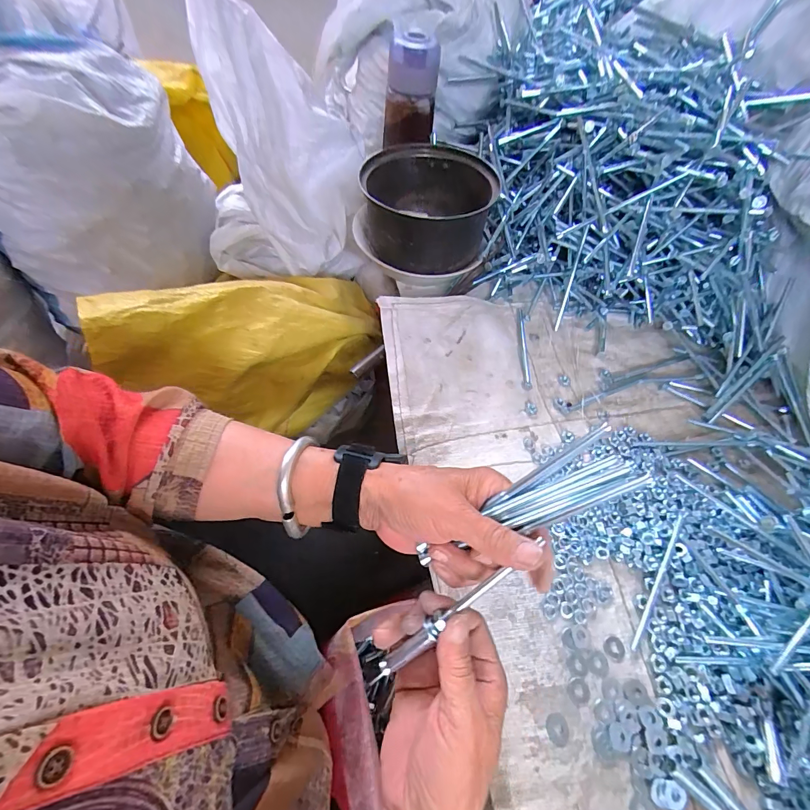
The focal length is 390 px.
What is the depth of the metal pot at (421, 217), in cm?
50.1
